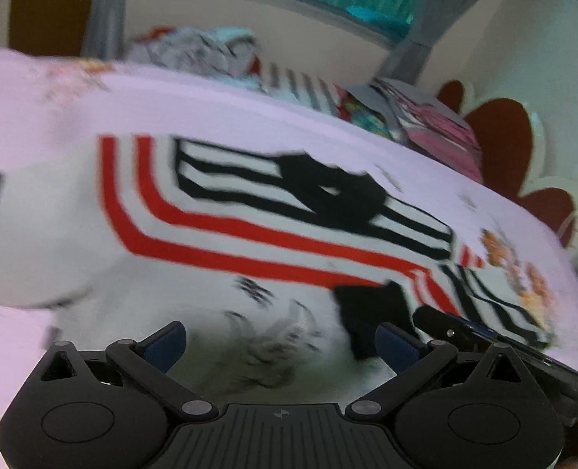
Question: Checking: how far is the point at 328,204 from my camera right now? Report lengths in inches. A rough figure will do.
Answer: Around 13in.

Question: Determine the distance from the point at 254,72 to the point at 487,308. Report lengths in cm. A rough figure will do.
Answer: Around 132cm.

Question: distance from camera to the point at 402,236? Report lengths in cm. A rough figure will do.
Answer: Around 33cm.

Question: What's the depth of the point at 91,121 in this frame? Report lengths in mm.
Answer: Around 274mm.

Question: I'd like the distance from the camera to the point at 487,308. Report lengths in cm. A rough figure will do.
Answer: Around 31cm.

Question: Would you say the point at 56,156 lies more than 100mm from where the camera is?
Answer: Yes.

